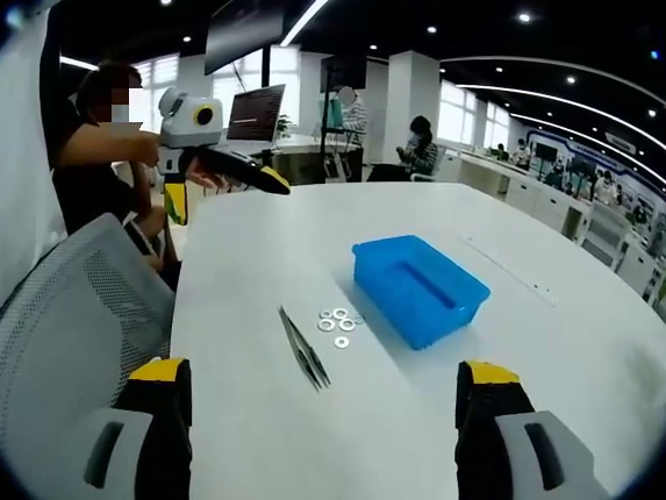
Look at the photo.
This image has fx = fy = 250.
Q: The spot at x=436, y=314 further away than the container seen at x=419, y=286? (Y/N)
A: N.
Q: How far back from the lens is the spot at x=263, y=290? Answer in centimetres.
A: That's 32.5 cm.
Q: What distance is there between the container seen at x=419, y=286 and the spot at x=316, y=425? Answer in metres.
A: Straight line: 0.246 m.
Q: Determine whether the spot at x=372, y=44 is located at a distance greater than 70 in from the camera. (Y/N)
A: Y.
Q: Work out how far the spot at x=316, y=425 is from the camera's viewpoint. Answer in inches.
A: I'd say 6.7 in.
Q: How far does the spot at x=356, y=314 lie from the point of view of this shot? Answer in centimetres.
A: The spot at x=356, y=314 sits about 29.8 cm away.
